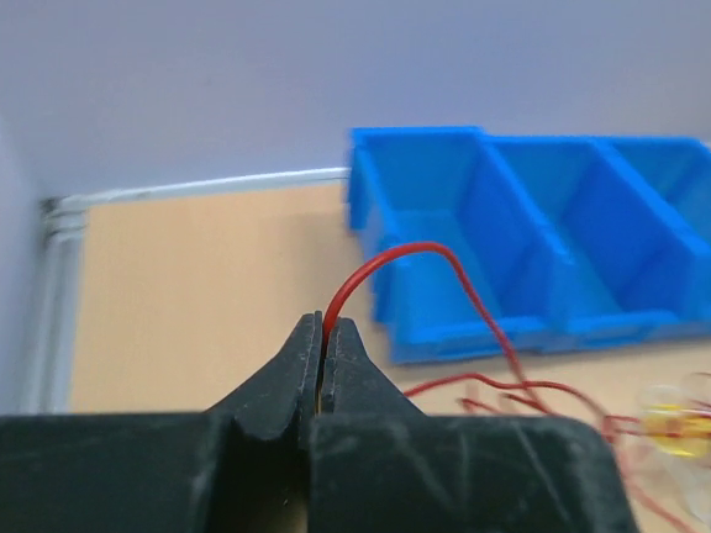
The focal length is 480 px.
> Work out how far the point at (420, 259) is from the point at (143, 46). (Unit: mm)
~365 mm
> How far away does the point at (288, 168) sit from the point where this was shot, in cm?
~64.5 cm
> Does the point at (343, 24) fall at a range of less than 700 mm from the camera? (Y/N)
Y
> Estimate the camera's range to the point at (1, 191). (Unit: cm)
~46.9 cm
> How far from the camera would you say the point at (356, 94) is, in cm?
~59.7 cm
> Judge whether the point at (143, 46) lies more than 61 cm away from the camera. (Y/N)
N
